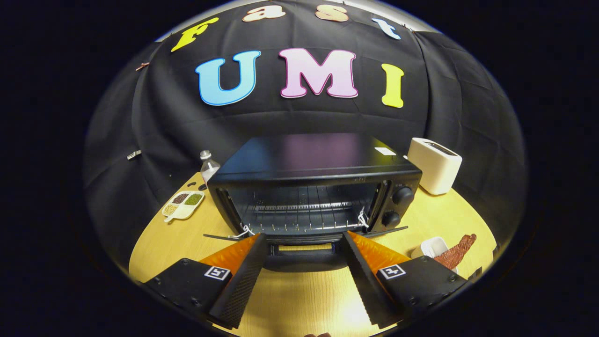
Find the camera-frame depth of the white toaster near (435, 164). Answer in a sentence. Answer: Its depth is about 361 mm.
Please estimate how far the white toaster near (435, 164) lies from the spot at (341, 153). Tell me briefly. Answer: Close to 380 mm.
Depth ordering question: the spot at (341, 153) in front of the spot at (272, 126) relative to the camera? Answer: Yes.
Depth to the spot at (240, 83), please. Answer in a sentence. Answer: The depth is 511 mm.
